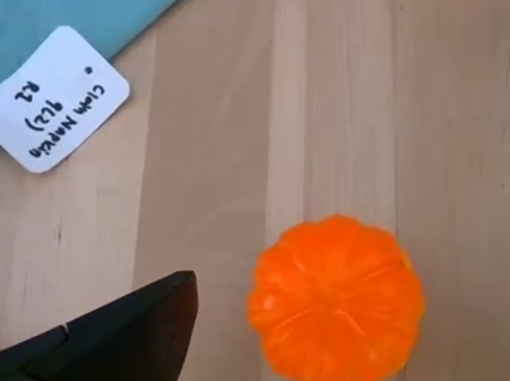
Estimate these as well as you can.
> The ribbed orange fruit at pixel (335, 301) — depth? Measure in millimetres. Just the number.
118
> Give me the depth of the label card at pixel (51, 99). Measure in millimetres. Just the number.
171
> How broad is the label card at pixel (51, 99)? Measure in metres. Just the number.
0.049
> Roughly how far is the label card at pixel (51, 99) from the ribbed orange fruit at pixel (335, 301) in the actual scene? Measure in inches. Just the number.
5.3
